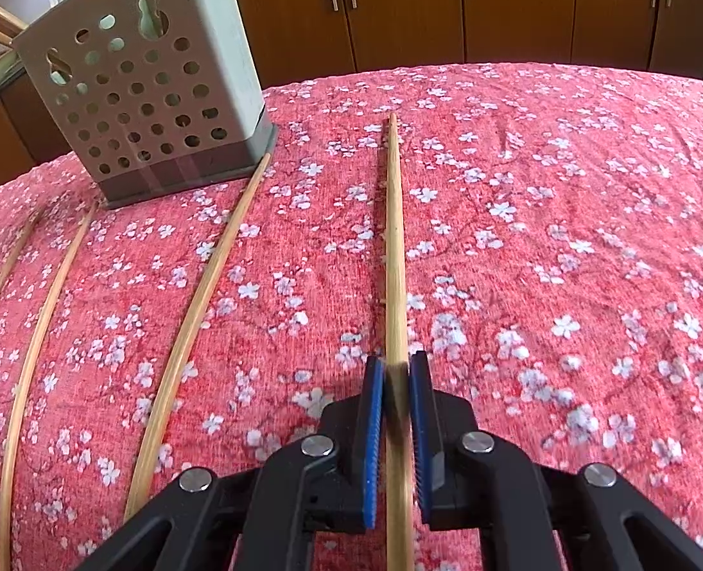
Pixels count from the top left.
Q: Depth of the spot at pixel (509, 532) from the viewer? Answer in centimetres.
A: I'd say 4.9 centimetres.
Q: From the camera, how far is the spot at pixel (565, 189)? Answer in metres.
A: Around 0.173 metres.
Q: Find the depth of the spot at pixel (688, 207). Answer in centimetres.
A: Somewhere near 15.0 centimetres.
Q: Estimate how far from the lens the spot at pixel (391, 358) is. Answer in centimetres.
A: 13.2 centimetres.
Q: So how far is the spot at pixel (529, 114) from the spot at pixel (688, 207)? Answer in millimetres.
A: They're about 119 millimetres apart.
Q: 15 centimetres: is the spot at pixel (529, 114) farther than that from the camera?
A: Yes
